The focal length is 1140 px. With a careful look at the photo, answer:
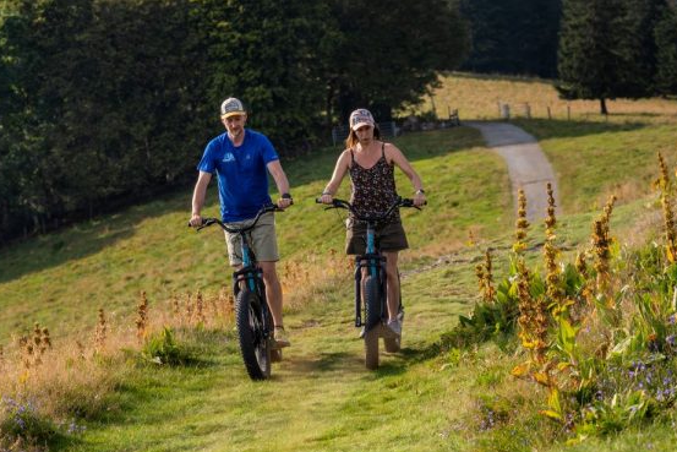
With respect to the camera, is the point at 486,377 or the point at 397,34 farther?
the point at 397,34

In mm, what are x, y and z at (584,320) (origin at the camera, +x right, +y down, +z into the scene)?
(2165, 830, 10054)

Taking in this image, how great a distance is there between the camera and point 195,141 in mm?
64738

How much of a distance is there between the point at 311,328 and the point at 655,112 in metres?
65.0

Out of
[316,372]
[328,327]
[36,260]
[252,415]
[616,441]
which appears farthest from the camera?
[36,260]

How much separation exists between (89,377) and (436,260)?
1357 centimetres

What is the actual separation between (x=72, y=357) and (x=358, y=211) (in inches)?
148

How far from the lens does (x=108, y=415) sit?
1091 centimetres

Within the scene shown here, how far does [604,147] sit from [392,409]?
4358 cm

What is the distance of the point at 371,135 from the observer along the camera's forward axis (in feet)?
41.0

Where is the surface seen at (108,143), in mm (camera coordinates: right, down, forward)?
(-12958, -4616, 64208)

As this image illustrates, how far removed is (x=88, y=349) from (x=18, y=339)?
4.85 feet

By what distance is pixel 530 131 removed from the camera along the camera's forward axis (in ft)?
211

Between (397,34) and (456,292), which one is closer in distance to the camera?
(456,292)

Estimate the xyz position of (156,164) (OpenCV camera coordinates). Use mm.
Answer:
(-10261, -3441, 64153)

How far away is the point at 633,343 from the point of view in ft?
28.6

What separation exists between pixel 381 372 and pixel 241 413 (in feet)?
6.27

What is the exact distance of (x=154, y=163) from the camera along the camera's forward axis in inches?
2528

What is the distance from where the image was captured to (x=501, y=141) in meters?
60.4

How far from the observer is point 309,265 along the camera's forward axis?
24.0 metres

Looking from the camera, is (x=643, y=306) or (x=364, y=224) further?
(x=364, y=224)

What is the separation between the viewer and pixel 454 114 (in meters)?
74.2

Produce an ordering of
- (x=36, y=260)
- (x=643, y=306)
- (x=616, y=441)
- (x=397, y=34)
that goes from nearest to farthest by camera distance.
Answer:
(x=616, y=441) < (x=643, y=306) < (x=36, y=260) < (x=397, y=34)
